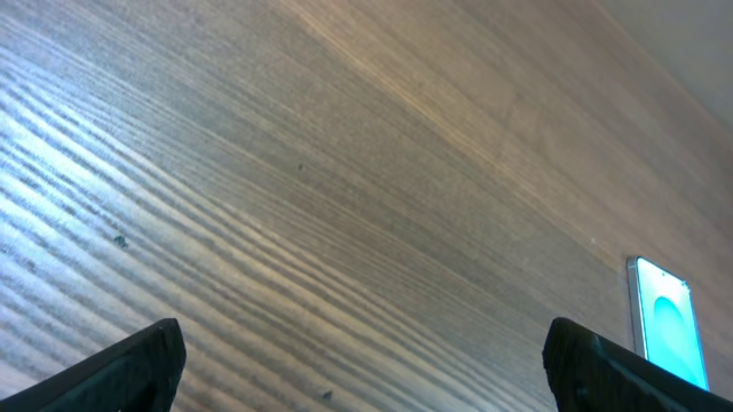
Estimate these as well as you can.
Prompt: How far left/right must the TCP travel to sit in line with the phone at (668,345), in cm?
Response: 22.3 centimeters to the right

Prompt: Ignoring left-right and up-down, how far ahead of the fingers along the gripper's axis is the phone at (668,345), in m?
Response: 0.129 meters

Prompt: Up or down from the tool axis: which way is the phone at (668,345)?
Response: down

